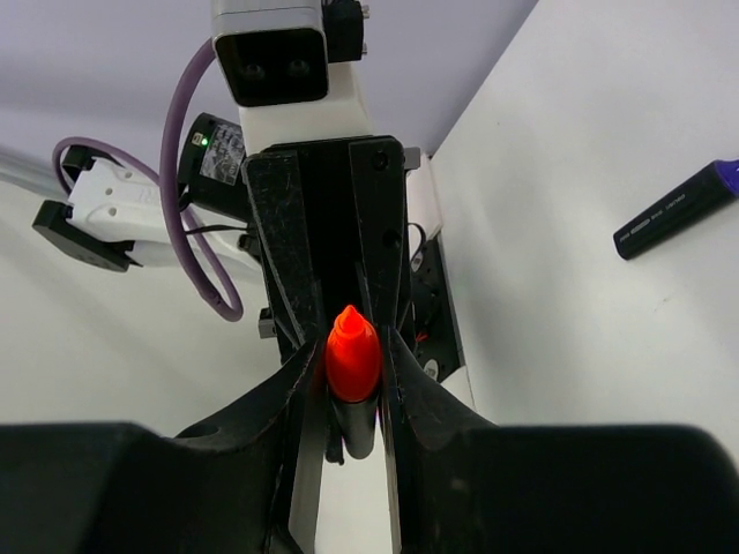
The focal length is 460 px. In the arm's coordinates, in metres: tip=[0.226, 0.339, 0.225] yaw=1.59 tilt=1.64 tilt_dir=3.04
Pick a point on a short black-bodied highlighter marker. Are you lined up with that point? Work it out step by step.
Short black-bodied highlighter marker: pixel (711, 189)
Going straight down, the gripper lands at: (731, 471)
Offset right in the image ≈ 0.079 m (measured parallel to the ground, though from here the point appears left of the landing spot)
Offset up in the image ≈ 0.120 m
Image right, in the arm's axes = (cos(yaw), sin(yaw)) = (cos(1.59), sin(1.59)) = (-0.019, 1.000)
Image up, in the arm's axes = (-sin(yaw), cos(yaw)) = (-1.000, -0.019)
Move = offset right * image right + offset up * image up = 0.079 * (-0.019, 1.000) + 0.120 * (-1.000, -0.019) = (-0.122, 0.077) m
New position = tip + move = (0.226, 0.339) + (-0.122, 0.077) = (0.104, 0.416) m
Length of the move = sqrt((-0.122)^2 + 0.077^2) = 0.144 m
Lined up (within 0.02 m)? 0.144 >= 0.02, so no
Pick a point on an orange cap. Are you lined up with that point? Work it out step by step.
Orange cap: pixel (352, 351)
Going straight down, the gripper lands at: (731, 471)
Offset right in the image ≈ 0.014 m (measured parallel to the ground, though from here the point appears left of the landing spot)
Offset up in the image ≈ -0.018 m (measured parallel to the ground, though from here the point appears above the landing spot)
Image right, in the arm's axes = (cos(yaw), sin(yaw)) = (cos(1.59), sin(1.59)) = (-0.019, 1.000)
Image up, in the arm's axes = (-sin(yaw), cos(yaw)) = (-1.000, -0.019)
Move = offset right * image right + offset up * image up = 0.014 * (-0.019, 1.000) + (-0.018) * (-1.000, -0.019) = (0.018, 0.014) m
New position = tip + move = (0.226, 0.339) + (0.018, 0.014) = (0.244, 0.353) m
Length of the move = sqrt(0.018^2 + 0.014^2) = 0.023 m
Lined up (within 0.02 m)? 0.023 >= 0.02, so no
